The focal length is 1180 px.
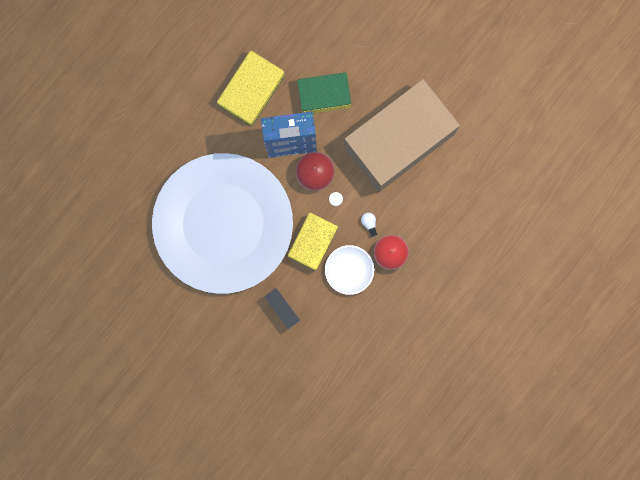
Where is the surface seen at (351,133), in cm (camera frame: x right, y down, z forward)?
(5.4, -18.4, 202.8)

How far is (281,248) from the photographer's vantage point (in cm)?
208.8

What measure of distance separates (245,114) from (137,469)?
655 mm

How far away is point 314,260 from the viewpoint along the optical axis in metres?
2.067

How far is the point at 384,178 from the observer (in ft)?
6.629

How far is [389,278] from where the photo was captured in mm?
2098

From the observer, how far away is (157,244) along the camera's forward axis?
82.22 inches

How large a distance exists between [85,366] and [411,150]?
69.0 cm

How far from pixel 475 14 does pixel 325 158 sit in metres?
0.389

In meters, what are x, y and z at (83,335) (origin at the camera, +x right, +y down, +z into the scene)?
(-0.421, 0.170, 2.094)

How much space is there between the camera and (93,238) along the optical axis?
83.02 inches

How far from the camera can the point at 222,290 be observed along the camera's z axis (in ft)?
6.826

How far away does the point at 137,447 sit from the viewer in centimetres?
207.5

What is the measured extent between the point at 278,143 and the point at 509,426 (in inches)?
25.28
